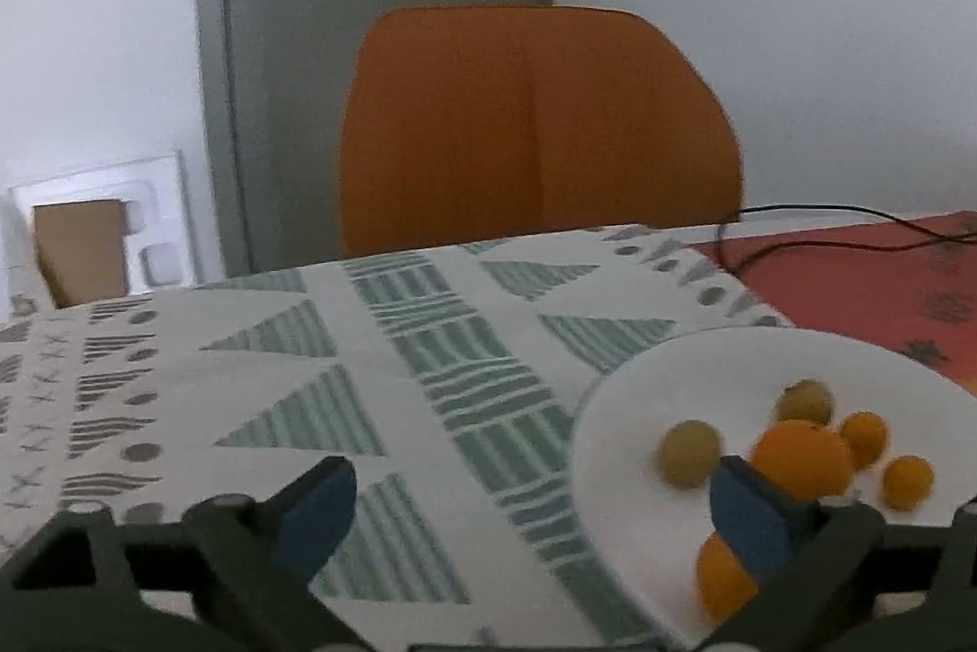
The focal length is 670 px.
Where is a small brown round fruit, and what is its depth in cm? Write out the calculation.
Location: (689, 452)
Endpoints: (673, 485), (704, 422)
Size in pixels = √((704 − 673)² + (485 − 422)²) = 70 px
Real size ≈ 2.9 cm
Distance = focal length × real size ÷ size in pixels = 670 × 2.9 ÷ 70 = 27.8 cm
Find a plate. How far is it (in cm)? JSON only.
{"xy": [644, 529], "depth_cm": 23.0}
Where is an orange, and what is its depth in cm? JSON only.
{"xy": [804, 460], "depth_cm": 23.7}
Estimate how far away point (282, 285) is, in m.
0.41
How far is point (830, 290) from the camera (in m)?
0.46
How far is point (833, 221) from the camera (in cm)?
59.3
